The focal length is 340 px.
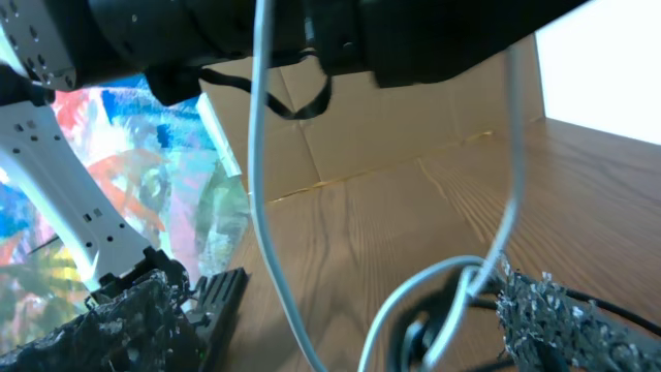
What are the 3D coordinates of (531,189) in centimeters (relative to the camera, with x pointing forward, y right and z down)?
(55.8, 34.2, 0.9)

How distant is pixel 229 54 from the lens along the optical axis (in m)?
0.134

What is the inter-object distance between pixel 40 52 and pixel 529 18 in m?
0.189

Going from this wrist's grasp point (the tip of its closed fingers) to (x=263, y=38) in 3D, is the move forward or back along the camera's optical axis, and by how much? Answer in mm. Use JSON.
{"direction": "forward", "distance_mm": 23}

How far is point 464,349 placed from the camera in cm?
32.9

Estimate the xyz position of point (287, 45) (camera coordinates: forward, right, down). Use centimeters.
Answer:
(12.3, -1.5, -5.1)

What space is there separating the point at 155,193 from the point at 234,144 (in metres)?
0.288

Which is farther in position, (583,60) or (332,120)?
(332,120)

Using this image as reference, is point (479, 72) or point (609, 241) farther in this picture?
point (479, 72)

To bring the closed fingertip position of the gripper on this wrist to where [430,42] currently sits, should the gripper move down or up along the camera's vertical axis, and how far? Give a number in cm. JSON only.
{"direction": "up", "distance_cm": 6.6}

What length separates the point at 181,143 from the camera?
0.907m

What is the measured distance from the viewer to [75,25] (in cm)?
14.0

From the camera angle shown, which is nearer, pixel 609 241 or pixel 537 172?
pixel 609 241

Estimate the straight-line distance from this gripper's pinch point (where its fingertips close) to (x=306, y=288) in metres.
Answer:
0.435

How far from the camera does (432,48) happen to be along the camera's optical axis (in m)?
0.074

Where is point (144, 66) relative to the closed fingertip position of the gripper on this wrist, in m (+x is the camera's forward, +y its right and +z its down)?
(0.051, -0.080, -0.086)

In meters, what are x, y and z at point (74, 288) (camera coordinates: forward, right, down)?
(1.092, -0.831, 0.345)

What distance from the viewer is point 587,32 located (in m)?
0.640

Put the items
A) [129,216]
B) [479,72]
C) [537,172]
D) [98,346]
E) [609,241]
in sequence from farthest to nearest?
[129,216] → [479,72] → [537,172] → [609,241] → [98,346]

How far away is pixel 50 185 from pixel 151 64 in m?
0.269

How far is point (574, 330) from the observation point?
0.067 m

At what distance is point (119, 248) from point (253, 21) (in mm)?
331

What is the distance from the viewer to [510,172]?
2.095 feet

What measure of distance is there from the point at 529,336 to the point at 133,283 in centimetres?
38.1

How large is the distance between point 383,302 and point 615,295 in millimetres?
239

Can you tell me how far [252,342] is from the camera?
0.441 m

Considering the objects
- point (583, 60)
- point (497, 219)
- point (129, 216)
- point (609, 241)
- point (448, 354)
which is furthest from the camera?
point (129, 216)
